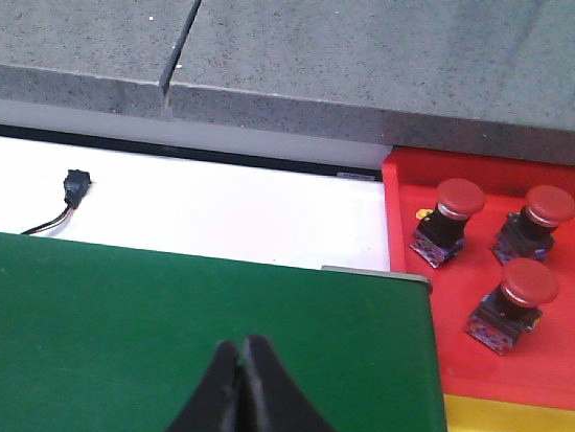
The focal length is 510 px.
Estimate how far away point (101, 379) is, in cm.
31.2
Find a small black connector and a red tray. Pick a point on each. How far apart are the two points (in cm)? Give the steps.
Small black connector: at (76, 183), depth ≈ 49.2 cm
Red tray: at (534, 373), depth ≈ 39.6 cm
Offset in the image plane ≈ 41.0 cm
Depth offset = 49.2 − 39.6 = 9.6 cm
Total distance = √(offset in the image plane² + depth offset²) = √(41.0² + 9.6²) = 42.1 cm
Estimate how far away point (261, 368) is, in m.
0.10
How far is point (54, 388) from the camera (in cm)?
30.7
